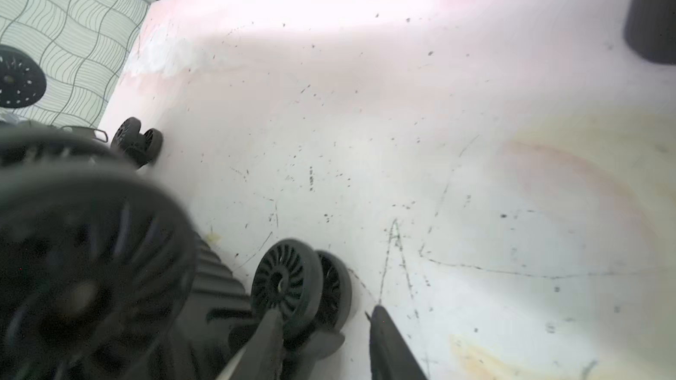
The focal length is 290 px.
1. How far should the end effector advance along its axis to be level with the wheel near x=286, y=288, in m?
Roughly 0.049 metres.
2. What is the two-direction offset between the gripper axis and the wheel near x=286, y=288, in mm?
Move 20 millimetres left and 39 millimetres down.
